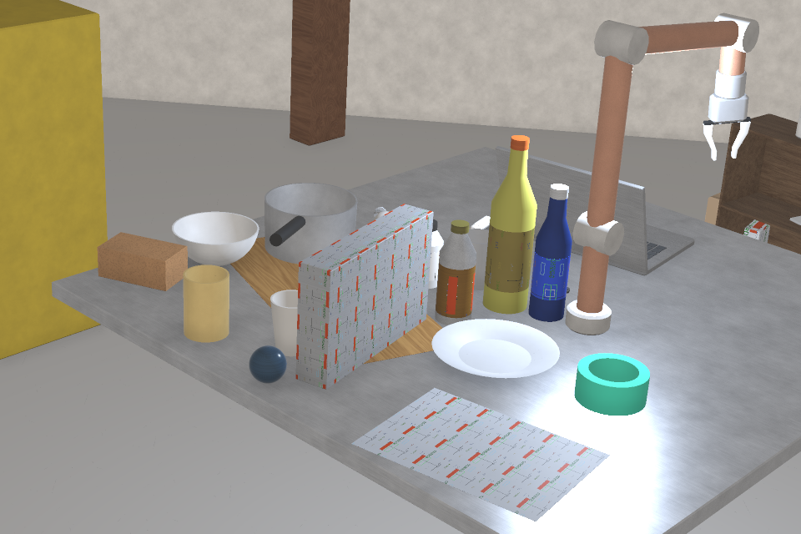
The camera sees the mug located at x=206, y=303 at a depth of 2.13m.
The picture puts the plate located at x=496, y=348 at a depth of 2.19m.
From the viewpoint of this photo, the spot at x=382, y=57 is 5.42m away.
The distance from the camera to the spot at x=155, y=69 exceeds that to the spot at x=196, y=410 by 2.18m.
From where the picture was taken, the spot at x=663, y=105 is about 5.41m away.
